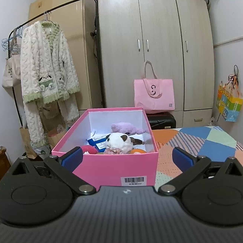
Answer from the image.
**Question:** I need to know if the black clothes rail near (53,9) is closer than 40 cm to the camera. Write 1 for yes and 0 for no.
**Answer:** 0

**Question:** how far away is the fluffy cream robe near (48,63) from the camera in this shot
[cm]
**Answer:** 85.7 cm

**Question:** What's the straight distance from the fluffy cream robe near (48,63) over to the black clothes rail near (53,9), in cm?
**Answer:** 50.2 cm

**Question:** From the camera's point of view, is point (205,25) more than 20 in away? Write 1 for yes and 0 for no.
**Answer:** 1

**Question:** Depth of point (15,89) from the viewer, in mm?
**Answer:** 1132 mm

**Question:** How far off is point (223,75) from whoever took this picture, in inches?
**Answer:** 38.2 in

